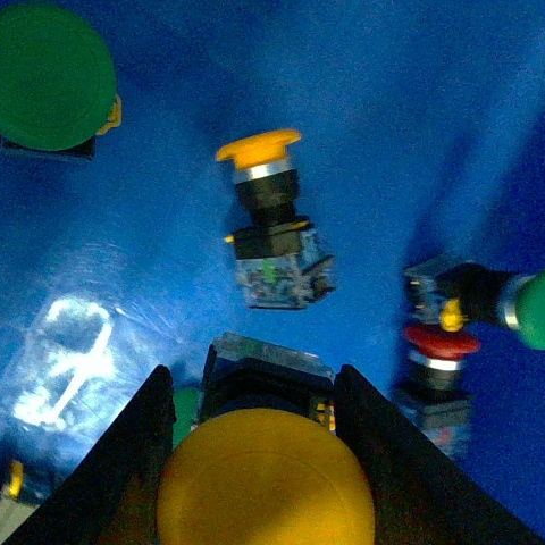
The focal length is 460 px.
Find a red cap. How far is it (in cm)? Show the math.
Pixel: (437, 343)
Endpoints: (440, 358), (443, 331)
Size in the image = sqrt((443 - 440)**2 + (358 - 331)**2) = 27 px
Physical size ~ 1.4 cm
Depth = focal length * physical size / size in the image = 460 * 1.4 / 27 = 23.9 cm
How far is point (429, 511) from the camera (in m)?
0.06
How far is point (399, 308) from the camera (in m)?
0.26
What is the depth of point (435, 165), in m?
0.25
